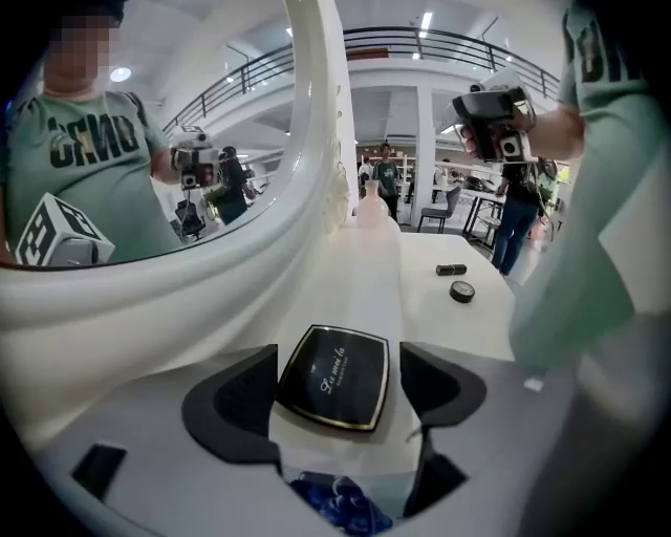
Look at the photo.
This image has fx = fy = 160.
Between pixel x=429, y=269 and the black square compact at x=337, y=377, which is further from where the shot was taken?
pixel x=429, y=269
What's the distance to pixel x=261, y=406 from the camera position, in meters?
roughly 0.072 m
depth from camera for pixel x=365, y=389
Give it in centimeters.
roughly 8.1 cm
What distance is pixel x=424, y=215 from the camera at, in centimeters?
roughly 205.9 cm
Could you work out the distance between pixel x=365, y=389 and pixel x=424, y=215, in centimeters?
roughly 246.9 cm
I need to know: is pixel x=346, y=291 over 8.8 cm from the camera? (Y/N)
Y
